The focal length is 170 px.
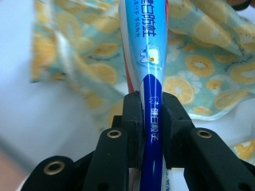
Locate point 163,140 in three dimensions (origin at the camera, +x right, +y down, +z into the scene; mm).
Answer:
(18, 22, 84)

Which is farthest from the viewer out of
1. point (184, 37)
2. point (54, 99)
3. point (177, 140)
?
point (184, 37)

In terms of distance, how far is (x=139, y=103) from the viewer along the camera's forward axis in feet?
0.302

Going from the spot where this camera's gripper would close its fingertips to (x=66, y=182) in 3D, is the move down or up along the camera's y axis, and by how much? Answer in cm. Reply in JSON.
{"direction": "down", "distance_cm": 1.9}

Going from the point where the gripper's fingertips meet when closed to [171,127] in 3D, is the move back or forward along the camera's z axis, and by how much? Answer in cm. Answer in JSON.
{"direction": "back", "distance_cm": 3.8}

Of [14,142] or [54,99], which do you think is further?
[54,99]

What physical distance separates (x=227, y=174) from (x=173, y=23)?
0.205 meters

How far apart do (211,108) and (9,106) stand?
26.8 cm

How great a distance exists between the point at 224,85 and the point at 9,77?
1.023 feet

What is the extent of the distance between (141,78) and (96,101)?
139 mm

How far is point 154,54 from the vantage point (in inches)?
3.82

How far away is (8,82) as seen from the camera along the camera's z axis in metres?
0.237

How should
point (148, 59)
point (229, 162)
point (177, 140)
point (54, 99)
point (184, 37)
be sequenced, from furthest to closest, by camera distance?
point (184, 37) > point (54, 99) > point (148, 59) > point (177, 140) > point (229, 162)

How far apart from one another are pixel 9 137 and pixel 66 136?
63mm

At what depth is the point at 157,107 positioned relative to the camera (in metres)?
0.091

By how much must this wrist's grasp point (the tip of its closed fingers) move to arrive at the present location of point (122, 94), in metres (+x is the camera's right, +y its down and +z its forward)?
(-0.020, -0.009, 0.123)

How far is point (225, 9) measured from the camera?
0.189m

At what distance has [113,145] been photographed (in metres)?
0.064

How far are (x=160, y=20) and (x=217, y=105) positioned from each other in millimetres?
186

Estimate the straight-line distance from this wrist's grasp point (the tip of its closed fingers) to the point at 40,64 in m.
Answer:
0.120

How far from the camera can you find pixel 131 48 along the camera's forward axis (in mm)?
103

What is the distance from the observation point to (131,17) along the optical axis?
4.08 inches

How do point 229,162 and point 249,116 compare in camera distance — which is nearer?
point 229,162

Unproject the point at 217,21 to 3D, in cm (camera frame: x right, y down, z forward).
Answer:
(10.7, -8.8, 19.9)

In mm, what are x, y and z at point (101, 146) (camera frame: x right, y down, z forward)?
(-9, 19, 64)

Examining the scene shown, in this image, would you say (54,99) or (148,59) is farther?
(54,99)

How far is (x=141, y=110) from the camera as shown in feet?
0.298
